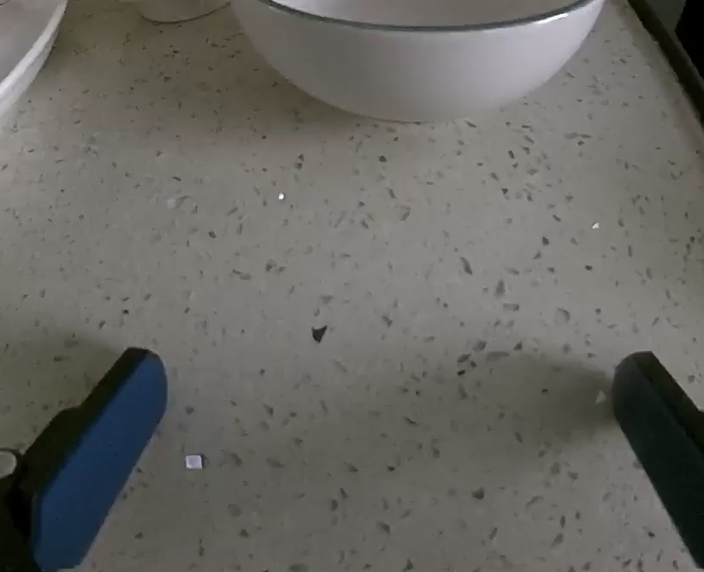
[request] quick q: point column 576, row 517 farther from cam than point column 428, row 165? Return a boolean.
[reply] false
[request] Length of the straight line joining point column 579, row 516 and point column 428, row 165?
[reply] Somewhere around 105 millimetres.
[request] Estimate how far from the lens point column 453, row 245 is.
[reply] I'd say 140 millimetres.
